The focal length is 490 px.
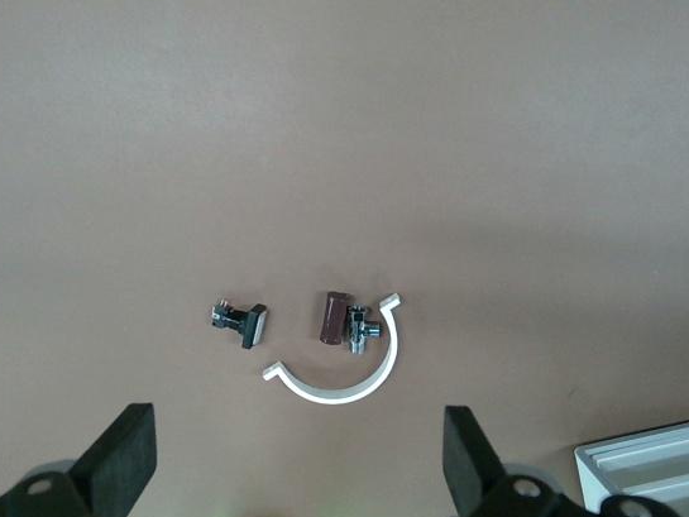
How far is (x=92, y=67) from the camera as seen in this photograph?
1.814ft

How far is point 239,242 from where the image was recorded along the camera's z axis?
600mm

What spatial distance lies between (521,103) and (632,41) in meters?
0.140

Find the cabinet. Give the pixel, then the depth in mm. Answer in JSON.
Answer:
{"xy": [666, 472], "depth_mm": 632}

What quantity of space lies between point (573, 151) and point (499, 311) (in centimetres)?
21.3

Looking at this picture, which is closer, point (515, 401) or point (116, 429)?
point (116, 429)

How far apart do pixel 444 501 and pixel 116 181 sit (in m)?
0.605

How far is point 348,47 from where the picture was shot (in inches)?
21.79

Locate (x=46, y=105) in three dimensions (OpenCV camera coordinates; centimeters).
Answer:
(-35.3, -18.1, 56.1)

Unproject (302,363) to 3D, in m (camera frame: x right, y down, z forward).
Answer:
(-0.054, 0.136, 0.637)

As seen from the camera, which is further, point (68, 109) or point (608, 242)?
point (608, 242)

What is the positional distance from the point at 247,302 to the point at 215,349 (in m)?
0.076

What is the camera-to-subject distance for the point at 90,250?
59.9 centimetres

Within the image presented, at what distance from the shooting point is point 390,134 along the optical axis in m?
0.576

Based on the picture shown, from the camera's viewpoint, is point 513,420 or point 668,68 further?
point 513,420

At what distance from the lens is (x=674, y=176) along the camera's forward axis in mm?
593

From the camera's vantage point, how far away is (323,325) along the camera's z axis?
604mm

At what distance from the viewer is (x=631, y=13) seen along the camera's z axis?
0.551 metres
